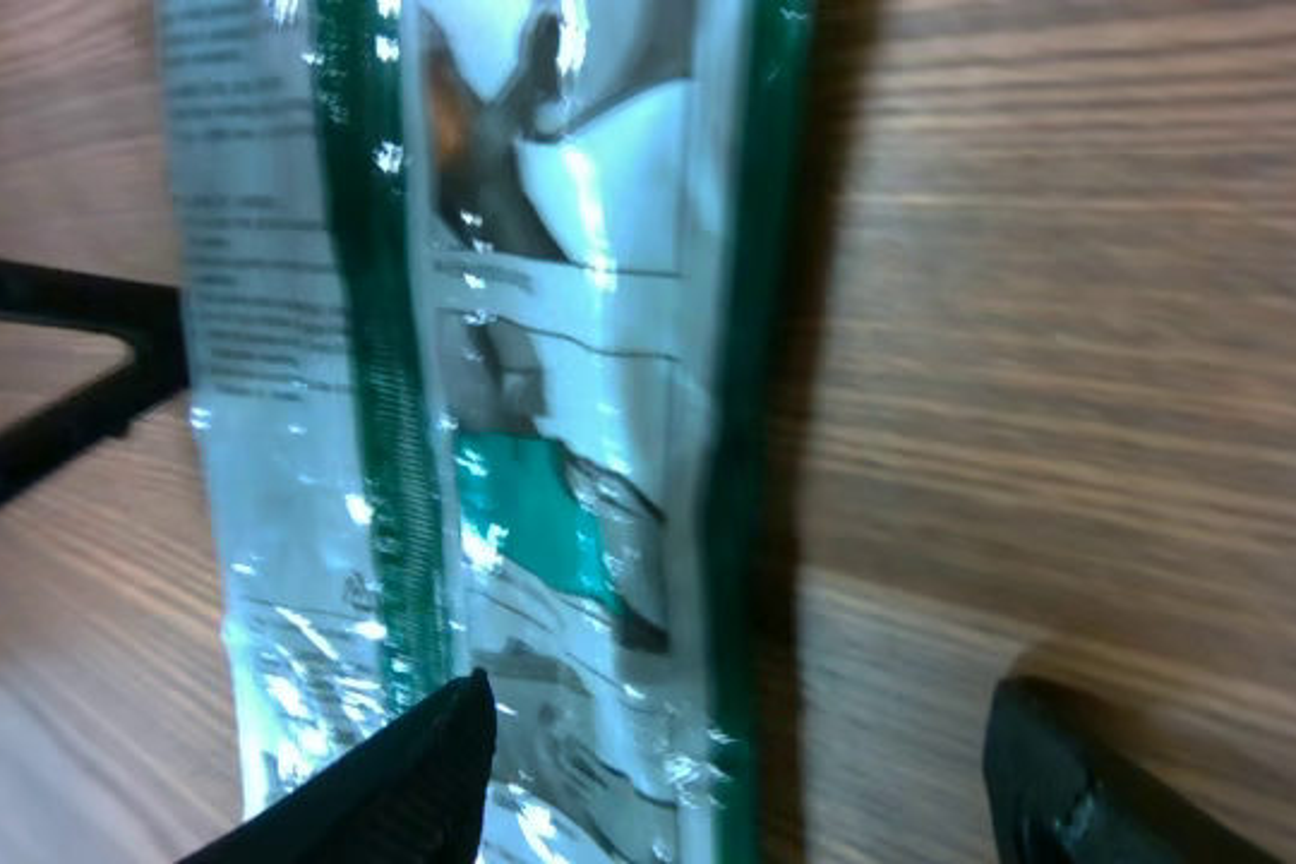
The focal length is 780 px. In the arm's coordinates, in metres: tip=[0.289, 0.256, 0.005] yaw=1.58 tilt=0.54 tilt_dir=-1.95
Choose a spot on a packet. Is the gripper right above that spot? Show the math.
Packet: at (478, 176)
Where the gripper would land: (802, 650)
Gap right in the picture ≈ -0.042 m
Gap up in the picture ≈ 0.064 m
Picture right, in the arm's axes = (cos(yaw), sin(yaw)) = (cos(1.58), sin(1.58)) = (-0.009, 1.000)
Picture up, in the arm's axes = (-sin(yaw), cos(yaw)) = (-1.000, -0.009)
Move = gap right × picture right + gap up × picture up = -0.042 × (-0.009, 1.000) + 0.064 × (-1.000, -0.009) = (-0.064, -0.043) m
New position = tip + move = (0.289, 0.256) + (-0.064, -0.043) = (0.225, 0.213) m
Distance to move = √((-0.064)² + (-0.043)²) = 0.077 m
Lined up (within 0.02 m)? 0.077 ≥ 0.02, so no
